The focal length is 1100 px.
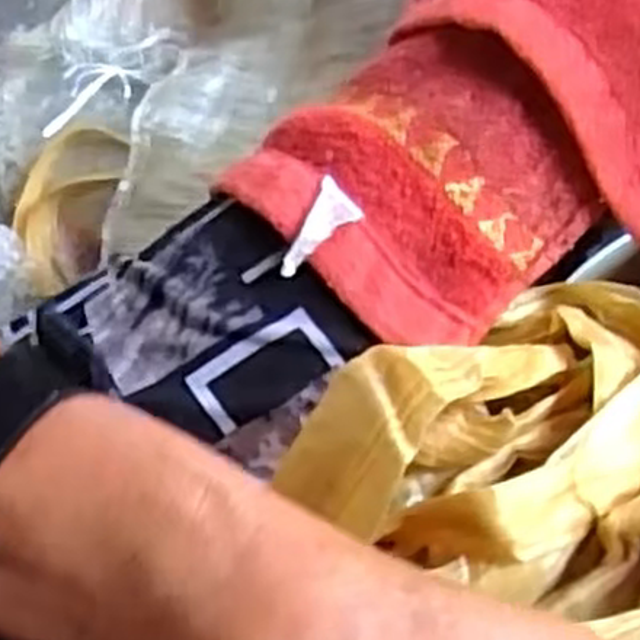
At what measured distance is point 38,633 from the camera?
23.5 cm

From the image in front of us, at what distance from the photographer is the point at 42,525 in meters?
0.23

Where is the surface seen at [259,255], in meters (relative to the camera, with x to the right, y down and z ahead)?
(-0.020, -0.022, 0.371)

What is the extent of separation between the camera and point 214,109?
711mm

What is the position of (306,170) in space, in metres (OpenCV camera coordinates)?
(-0.004, -0.050, 0.370)

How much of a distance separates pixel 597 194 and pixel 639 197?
1.4 centimetres

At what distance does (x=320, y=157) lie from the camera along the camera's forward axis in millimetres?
372

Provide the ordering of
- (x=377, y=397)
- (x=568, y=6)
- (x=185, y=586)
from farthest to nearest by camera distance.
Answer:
(x=568, y=6)
(x=377, y=397)
(x=185, y=586)

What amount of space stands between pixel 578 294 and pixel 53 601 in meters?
0.22

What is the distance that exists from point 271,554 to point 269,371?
0.17 m

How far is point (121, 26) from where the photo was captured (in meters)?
0.79

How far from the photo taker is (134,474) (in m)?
0.22

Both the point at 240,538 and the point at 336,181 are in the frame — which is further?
the point at 336,181

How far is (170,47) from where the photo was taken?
794 millimetres

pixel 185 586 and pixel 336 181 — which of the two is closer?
pixel 185 586

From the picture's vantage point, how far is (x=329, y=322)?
1.205 ft

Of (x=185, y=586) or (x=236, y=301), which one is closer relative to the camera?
(x=185, y=586)

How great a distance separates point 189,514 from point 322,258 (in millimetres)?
158

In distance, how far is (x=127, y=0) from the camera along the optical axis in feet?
2.66

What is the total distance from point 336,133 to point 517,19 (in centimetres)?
7.0

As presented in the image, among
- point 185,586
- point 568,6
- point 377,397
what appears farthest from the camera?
point 568,6

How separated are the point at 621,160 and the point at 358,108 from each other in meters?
0.09

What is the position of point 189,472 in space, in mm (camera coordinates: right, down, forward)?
(-26, 30, 222)
